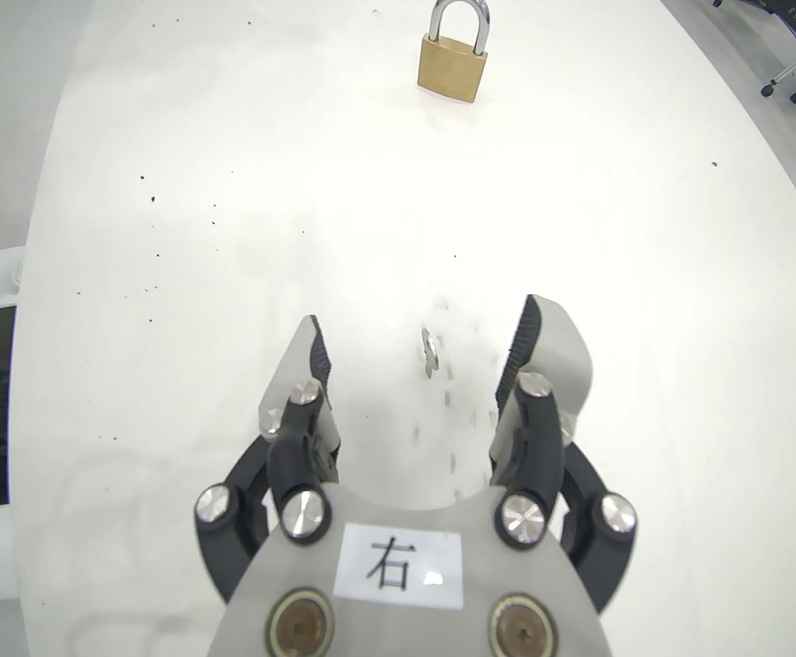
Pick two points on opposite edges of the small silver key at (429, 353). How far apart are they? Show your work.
Physical size ≈ 2.2 cm
Opposite edges: (427, 329), (432, 372)
Size in pixels = √((432 - 427)² + (372 - 329)²) = 43 px
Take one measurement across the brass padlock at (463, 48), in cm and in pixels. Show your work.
Physical size ≈ 4.3 cm
Opposite edges: (422, 43), (486, 52)
Size in pixels = √((486 - 422)² + (52 - 43)²) = 65 px
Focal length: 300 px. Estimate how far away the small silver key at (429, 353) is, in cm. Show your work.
Depth = focal length · physical size / size in pixels = 300 · 2.2 / 43 = 15.3 cm
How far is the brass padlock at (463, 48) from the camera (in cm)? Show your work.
Depth = focal length · physical size / size in pixels = 300 · 4.3 / 65 = 19.8 cm
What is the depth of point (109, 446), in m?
0.134
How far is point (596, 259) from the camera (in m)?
0.178
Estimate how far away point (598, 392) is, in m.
0.155
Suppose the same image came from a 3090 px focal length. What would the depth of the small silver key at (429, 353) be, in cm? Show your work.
Depth = focal length · physical size / size in pixels = 3090 · 2.2 / 43 = 158.1 cm
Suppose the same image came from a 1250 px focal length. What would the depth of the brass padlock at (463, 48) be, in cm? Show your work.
Depth = focal length · physical size / size in pixels = 1250 · 4.3 / 65 = 82.7 cm
